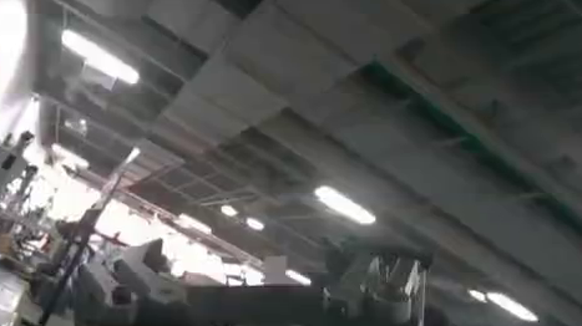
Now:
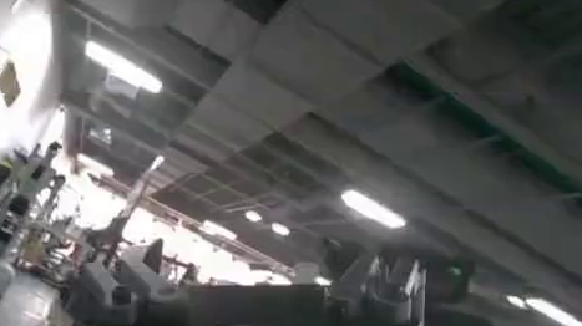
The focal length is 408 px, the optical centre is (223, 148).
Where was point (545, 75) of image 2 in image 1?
[510, 79]
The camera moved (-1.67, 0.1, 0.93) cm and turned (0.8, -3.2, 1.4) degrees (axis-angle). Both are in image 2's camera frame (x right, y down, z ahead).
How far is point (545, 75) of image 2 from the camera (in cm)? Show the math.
Same point in image 1: (510, 79)
Lens distortion: small
Corrected for the turn = (510, 79) rotated by (-0.8, 3.2, -1.4) degrees = (543, 75)
Disparity in x = 543 − 545 = -2 px, too small to triangulate
Depth ≈ 270.5 cm
